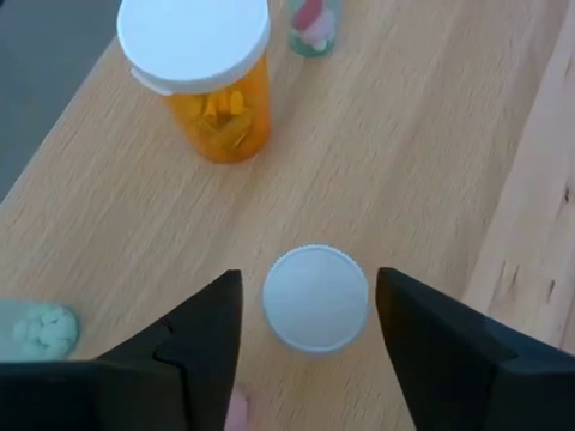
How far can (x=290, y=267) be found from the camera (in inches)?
3.85

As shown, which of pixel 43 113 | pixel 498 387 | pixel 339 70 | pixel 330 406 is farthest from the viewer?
pixel 43 113

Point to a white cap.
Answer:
(315, 299)

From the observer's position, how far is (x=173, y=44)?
0.11 meters

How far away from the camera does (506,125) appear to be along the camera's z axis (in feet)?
0.55

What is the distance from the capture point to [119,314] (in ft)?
0.50

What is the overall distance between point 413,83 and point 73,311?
6.90 inches

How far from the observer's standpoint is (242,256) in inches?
6.13

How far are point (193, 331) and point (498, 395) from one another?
4.9cm

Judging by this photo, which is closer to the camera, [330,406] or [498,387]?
[498,387]

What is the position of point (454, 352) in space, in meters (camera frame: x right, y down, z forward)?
(0.029, 0.024, 0.068)

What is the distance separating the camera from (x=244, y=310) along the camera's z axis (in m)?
0.16

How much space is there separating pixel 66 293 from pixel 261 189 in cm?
9.1

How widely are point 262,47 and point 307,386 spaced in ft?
0.42

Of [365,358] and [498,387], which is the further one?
[365,358]

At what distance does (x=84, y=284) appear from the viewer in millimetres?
156

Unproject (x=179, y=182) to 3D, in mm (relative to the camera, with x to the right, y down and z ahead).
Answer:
(-47, -14, 165)

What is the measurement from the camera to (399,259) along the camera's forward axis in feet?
0.50
